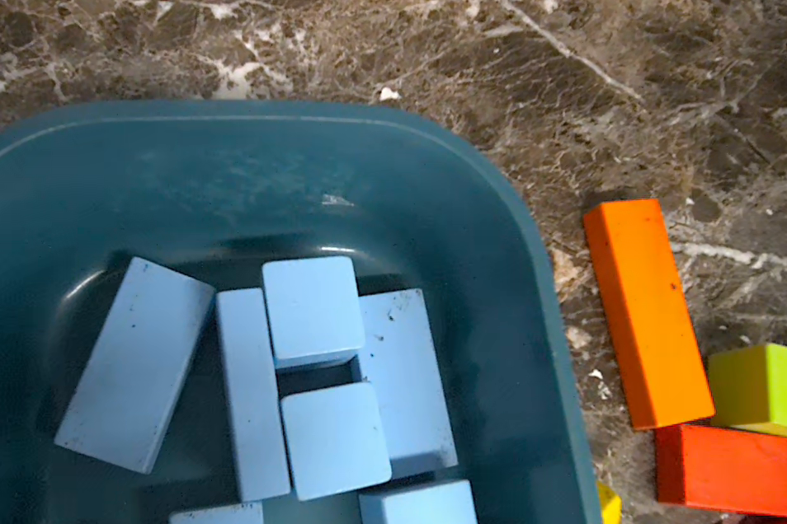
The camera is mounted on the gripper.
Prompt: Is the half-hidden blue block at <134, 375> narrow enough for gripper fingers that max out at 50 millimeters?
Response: Yes

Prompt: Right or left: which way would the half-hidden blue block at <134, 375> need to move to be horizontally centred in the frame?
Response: Right

